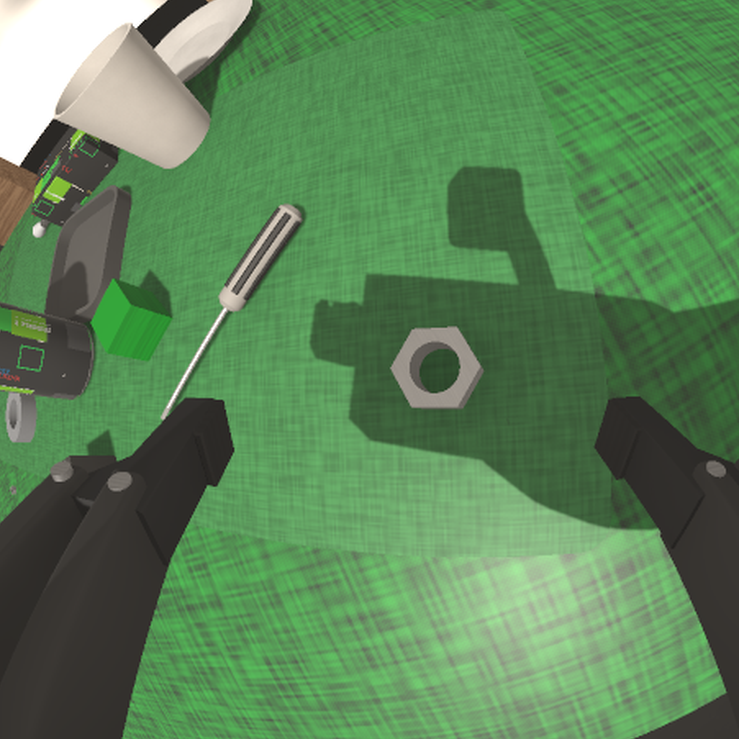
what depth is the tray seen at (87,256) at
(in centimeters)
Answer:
29.8 centimeters
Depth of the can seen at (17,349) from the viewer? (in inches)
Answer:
8.1 inches
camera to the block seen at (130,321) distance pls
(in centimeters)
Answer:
21.4 centimeters
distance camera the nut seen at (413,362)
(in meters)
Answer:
0.167 meters
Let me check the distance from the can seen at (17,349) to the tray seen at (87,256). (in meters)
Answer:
0.132 meters
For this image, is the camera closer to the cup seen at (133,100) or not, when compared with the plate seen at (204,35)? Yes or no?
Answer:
Yes
